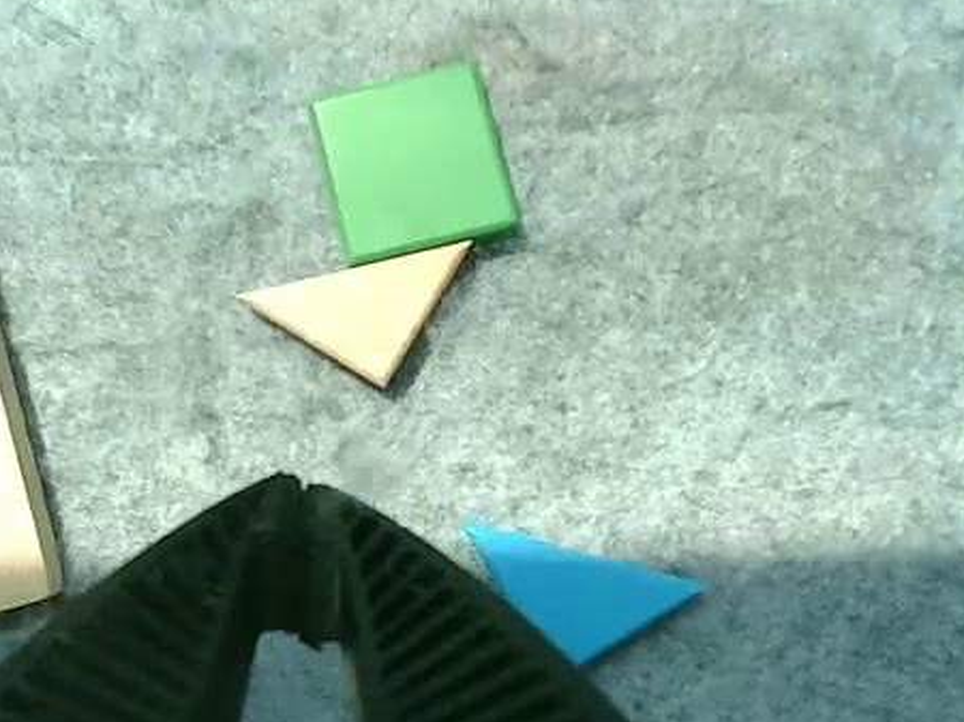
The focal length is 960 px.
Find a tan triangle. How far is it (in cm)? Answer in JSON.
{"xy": [365, 311], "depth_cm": 19.2}
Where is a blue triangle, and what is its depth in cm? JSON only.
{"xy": [575, 594], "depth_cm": 18.9}
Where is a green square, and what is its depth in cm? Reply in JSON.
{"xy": [414, 161], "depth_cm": 19.4}
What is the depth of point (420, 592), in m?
0.104
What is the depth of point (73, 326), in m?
0.203
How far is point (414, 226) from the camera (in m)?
0.193
